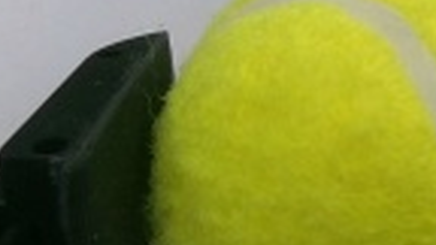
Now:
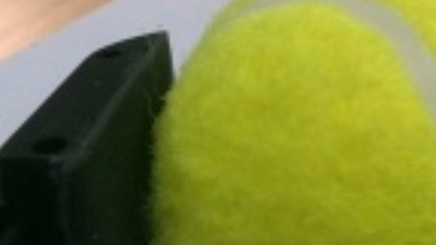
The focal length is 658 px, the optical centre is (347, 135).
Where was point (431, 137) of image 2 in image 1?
moved
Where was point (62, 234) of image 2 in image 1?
on the gripper
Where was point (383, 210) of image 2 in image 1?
moved
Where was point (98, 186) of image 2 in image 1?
on the gripper
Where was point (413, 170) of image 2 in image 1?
moved
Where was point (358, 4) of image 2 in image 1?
moved
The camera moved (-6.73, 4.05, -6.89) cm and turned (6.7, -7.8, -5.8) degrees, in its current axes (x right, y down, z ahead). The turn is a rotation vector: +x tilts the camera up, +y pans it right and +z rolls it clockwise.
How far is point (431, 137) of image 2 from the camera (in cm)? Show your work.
Match in image 1: it moved, so can't triangulate
Estimated depth ~ 7.3 cm
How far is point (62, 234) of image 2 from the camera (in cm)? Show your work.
Match in image 1: it moves with the camera, so can't triangulate
Estimated depth ~ 7.6 cm
